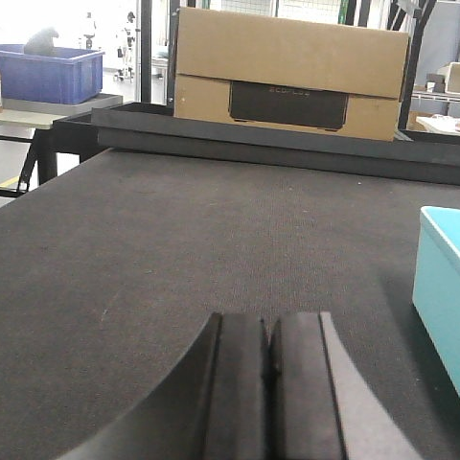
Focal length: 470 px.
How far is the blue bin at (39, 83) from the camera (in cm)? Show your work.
Real span ≈ 13.6 cm
Opposite edges: (38, 101), (41, 56)
Span in pixels = √((41 − 38)² + (101 − 56)²) = 45 px
Depth = focal length × real span / span in pixels = 470 × 13.6 / 45 = 142.0 cm
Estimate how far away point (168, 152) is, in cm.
98.1
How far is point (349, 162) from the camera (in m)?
0.977
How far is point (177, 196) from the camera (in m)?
0.738
